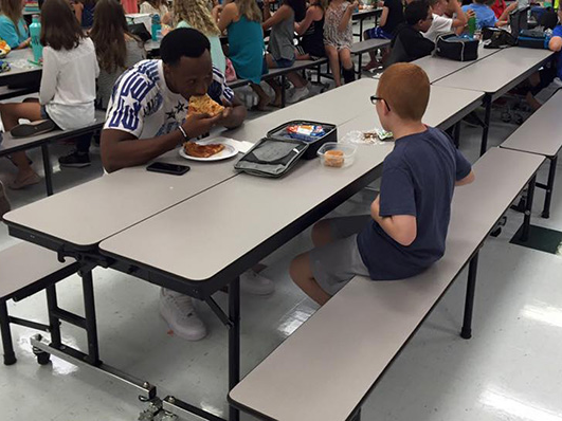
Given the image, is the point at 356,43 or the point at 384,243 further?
the point at 356,43

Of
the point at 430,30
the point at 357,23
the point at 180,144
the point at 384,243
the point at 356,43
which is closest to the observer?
the point at 384,243

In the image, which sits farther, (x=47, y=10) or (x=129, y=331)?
(x=47, y=10)

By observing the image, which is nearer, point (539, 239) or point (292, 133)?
point (292, 133)

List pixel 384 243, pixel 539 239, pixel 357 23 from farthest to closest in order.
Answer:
pixel 357 23 → pixel 539 239 → pixel 384 243

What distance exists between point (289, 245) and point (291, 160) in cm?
118

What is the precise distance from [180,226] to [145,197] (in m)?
0.27

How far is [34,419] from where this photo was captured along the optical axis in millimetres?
2203

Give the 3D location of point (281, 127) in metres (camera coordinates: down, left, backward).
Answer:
(-0.36, 0.00, -2.73)

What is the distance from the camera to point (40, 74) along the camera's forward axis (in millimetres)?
4372

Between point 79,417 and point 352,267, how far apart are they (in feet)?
3.57

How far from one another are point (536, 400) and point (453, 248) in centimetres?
64

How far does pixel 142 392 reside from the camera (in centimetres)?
221

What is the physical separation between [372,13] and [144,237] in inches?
299

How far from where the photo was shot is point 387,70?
2.05 metres

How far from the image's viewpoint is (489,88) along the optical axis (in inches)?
155

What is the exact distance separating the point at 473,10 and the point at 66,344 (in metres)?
5.17

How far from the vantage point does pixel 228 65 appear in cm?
536

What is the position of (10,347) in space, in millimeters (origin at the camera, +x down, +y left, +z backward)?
(533, 1053, -2476)

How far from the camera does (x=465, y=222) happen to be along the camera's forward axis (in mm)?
2624

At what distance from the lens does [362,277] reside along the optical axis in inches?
86.0

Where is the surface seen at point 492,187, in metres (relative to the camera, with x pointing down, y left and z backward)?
(-0.11, -1.04, -3.01)

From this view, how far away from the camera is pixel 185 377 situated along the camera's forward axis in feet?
7.94
